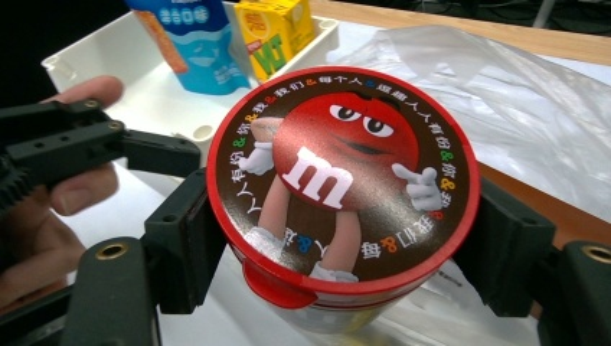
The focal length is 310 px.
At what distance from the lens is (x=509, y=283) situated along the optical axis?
0.073m

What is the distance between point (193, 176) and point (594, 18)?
2037 millimetres

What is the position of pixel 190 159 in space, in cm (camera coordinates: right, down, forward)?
(-6.4, -0.8, 17.6)

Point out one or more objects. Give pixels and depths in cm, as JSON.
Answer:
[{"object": "red cartoon lid", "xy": [339, 173], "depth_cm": 7.7}]

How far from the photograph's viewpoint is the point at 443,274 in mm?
219

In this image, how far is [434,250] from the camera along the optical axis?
0.068 meters

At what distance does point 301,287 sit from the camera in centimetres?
6.4

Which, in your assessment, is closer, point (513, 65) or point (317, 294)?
point (317, 294)

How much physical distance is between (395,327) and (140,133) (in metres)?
0.194

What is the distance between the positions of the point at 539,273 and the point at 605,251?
1.2 centimetres

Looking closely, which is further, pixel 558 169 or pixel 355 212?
pixel 558 169

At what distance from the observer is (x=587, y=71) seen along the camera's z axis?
32.4 centimetres

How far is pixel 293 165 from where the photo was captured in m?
0.079

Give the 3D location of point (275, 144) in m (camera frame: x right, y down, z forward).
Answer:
(-0.008, -0.007, 0.082)

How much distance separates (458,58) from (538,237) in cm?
18.9

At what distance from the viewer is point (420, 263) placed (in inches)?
2.62

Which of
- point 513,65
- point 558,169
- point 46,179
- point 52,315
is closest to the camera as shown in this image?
point 52,315

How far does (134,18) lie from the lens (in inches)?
16.60
